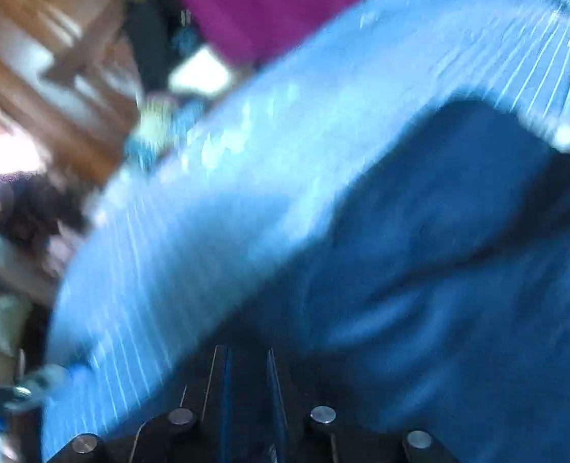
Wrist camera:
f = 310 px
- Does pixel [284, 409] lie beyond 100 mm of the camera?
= no
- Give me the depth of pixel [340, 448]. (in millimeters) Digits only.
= 59
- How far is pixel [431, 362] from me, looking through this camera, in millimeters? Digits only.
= 100
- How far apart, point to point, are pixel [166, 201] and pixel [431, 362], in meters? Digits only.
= 0.303
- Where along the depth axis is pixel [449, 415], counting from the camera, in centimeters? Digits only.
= 8.3
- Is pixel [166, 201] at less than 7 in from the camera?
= no
